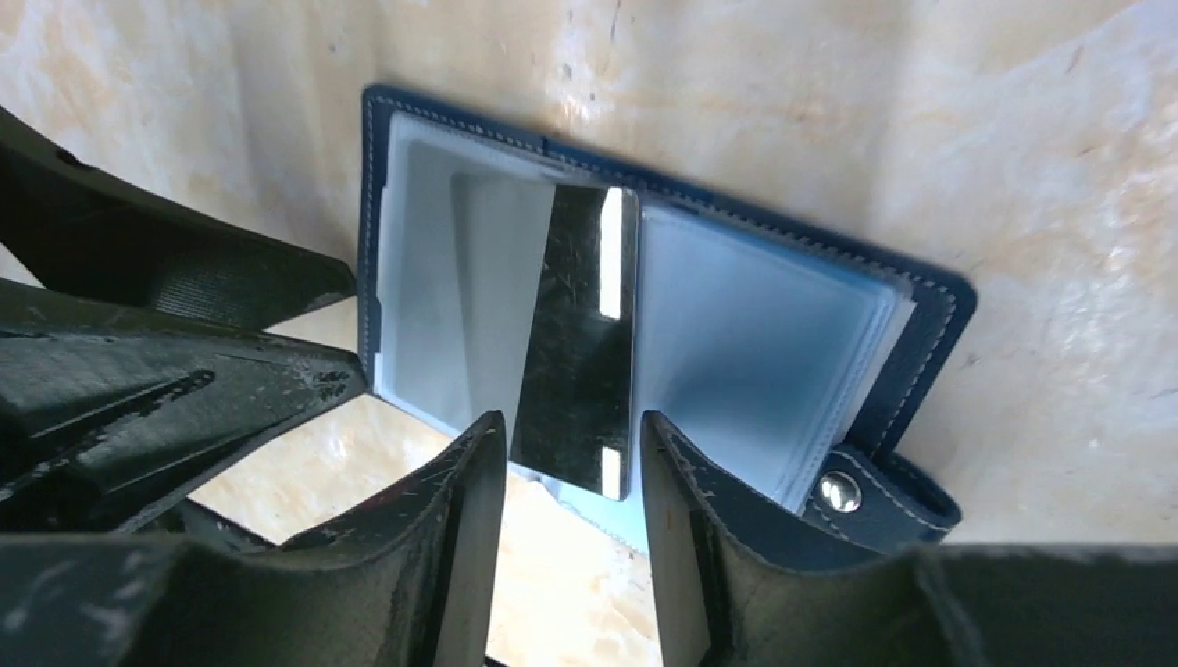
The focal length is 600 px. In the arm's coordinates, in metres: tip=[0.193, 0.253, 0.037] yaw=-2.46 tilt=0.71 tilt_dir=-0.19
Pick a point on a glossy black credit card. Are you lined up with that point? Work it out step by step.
Glossy black credit card: at (577, 342)
Going straight down, the gripper lands at: (597, 400)
Offset right in the image ≈ -0.007 m
Offset up in the image ≈ 0.016 m
Image right, in the arm's axes = (cos(yaw), sin(yaw)) = (cos(-2.46), sin(-2.46)) = (-0.777, -0.630)
Image up, in the arm's axes = (-sin(yaw), cos(yaw)) = (0.630, -0.777)
Move = offset right × image right + offset up × image up = -0.007 × (-0.777, -0.630) + 0.016 × (0.630, -0.777) = (0.016, -0.008) m
Goal = tip + move = (0.193, 0.253) + (0.016, -0.008) = (0.209, 0.245) m
Distance to move = √(0.016² + (-0.008)²) = 0.018 m
Lined up (within 0.02 m)? 0.018 < 0.02, so yes
